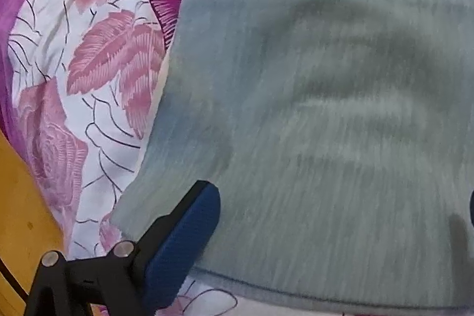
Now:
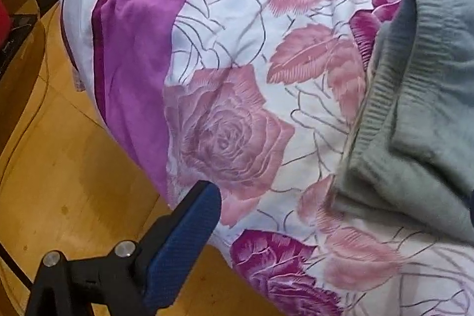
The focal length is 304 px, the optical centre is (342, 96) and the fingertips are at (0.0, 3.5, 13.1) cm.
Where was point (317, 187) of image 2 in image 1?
[113, 216]
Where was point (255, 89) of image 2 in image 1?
[58, 104]
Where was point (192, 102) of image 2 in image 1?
[24, 124]
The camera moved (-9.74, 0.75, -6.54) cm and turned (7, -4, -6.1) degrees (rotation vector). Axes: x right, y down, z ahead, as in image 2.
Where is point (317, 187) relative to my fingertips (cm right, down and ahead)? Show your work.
Same point in image 1: (113, 216)
Lens distortion: too large to triangulate
Depth ~ 17.3 cm
Right of the camera = (x - centre x) * depth / focal length = (317 - 342) * 17.3 / 304 = -1.4 cm
Down from the camera = (y - centre y) * depth / focal length = (187 - 96) * 17.3 / 304 = 5.2 cm
From the fingertips = (right, down, depth) - fingertips = (-1.4, 5.2, 17.3) - (0.0, 3.5, 13.1) = (-1.4, 1.7, 4.2) cm
Would the fingertips close on that exact spot? no
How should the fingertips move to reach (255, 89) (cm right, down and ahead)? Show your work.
Same point in image 1: (58, 104)
Lens distortion: too large to triangulate
Depth ~ 19.2 cm
Right of the camera = (x - centre x) * depth / focal length = (255 - 342) * 19.2 / 304 = -5.5 cm
Down from the camera = (y - centre y) * depth / focal length = (89 - 96) * 19.2 / 304 = -0.4 cm
From the fingertips = (right, down, depth) - fingertips = (-5.5, -0.4, 19.2) - (0.0, 3.5, 13.1) = (-5.5, -3.9, 6.1) cm
Would the fingertips close on that exact spot? no
